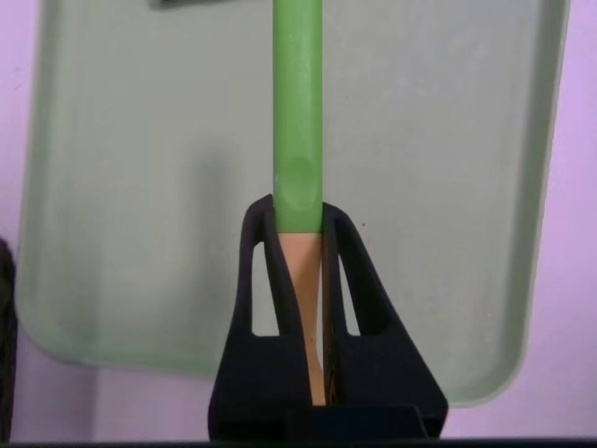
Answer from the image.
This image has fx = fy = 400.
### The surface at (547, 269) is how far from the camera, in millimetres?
About 223 millimetres.

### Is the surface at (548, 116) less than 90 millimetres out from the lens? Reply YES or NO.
NO

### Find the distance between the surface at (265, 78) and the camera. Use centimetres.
The depth is 21.6 centimetres.

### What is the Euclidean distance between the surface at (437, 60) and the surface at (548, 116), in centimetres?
They're about 6.5 centimetres apart.

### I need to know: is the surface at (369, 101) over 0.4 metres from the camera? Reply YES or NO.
NO

